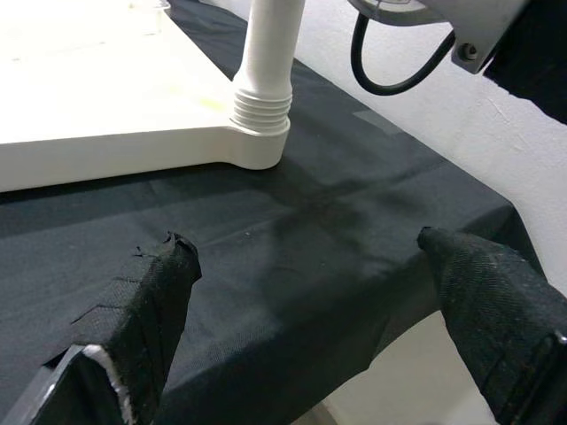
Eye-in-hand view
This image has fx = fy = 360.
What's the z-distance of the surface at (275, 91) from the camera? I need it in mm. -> roughly 278 mm
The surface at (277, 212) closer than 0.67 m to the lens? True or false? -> true
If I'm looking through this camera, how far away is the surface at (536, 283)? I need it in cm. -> roughly 7.0 cm
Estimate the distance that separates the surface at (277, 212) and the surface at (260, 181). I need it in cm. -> roughly 3.7 cm
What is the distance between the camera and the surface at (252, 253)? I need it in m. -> roughly 0.235 m
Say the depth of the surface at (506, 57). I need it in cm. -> roughly 13.7 cm
